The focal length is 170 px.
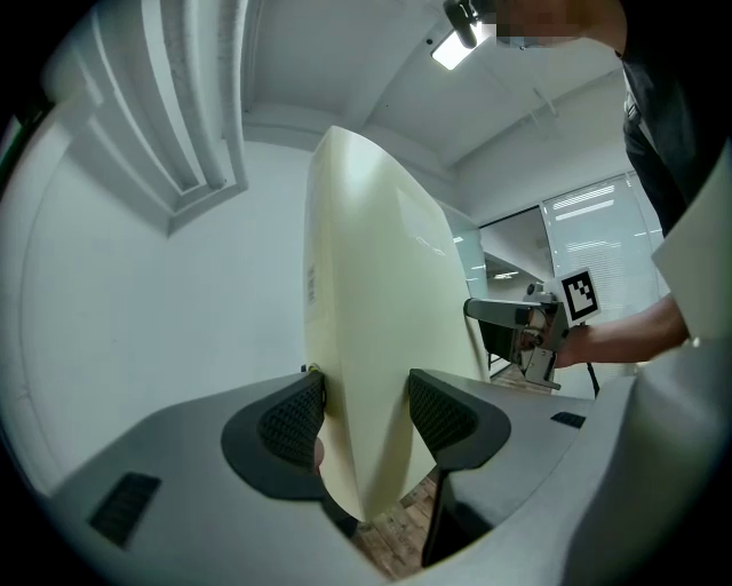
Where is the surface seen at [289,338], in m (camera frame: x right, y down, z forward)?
(-0.534, 0.330, 1.108)

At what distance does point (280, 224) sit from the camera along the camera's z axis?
117.3 cm

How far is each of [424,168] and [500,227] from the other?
2145 millimetres

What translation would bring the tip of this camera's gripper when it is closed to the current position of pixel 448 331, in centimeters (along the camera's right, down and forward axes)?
(6.2, -1.8, 2.8)

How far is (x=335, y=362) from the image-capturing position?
0.082 metres

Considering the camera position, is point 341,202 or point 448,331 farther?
point 448,331

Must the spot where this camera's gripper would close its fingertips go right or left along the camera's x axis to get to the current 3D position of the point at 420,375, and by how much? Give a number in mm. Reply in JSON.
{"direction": "right", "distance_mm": 21}

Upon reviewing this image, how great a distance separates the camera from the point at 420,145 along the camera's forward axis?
7.374 feet

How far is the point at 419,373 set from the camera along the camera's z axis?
9.1 centimetres

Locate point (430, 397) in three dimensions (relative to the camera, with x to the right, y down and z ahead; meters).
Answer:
(0.031, 0.052, 0.072)

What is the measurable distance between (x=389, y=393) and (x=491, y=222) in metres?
2.928

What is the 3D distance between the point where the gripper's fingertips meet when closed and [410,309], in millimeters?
46

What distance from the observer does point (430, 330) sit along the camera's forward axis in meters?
0.123

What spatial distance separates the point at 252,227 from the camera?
3.539 feet

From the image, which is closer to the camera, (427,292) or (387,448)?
(387,448)

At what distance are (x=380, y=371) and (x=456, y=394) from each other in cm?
4.5

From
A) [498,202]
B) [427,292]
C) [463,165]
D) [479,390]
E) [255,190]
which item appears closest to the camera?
[479,390]

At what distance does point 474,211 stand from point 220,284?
3.257 meters

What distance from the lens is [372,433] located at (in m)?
0.077

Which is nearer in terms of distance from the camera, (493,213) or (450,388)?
(450,388)

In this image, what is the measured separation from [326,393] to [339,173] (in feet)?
0.463

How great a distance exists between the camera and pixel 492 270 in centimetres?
356.1

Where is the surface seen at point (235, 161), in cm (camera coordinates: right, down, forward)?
(-86.3, -84.1, 79.8)

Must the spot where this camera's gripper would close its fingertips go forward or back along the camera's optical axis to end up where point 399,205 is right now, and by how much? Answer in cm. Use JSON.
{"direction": "forward", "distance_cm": 2.3}

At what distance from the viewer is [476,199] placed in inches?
89.55

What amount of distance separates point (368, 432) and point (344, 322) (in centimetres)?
6.1

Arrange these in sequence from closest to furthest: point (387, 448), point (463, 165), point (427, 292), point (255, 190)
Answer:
1. point (387, 448)
2. point (427, 292)
3. point (255, 190)
4. point (463, 165)
